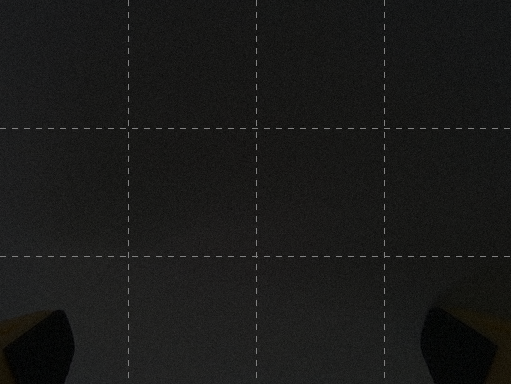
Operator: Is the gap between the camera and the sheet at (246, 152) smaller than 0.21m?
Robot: yes
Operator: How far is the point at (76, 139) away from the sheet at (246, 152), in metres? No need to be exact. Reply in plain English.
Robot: I get 0.05m.
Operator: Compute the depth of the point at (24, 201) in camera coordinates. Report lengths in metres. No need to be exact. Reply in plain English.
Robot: Looks like 0.11m.
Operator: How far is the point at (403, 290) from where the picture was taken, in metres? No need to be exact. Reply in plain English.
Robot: About 0.09m from the camera.
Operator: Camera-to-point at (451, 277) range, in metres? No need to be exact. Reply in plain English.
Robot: The depth is 0.09m.
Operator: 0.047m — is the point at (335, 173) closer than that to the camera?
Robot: no
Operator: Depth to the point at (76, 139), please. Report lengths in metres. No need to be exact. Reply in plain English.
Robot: 0.10m.
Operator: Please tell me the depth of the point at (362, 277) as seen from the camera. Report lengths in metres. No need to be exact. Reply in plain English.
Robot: Around 0.09m.
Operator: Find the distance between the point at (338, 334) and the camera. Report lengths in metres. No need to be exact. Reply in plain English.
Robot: I'd estimate 0.10m.
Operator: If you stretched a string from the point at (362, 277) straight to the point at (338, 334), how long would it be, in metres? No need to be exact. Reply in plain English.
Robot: The distance is about 0.02m.
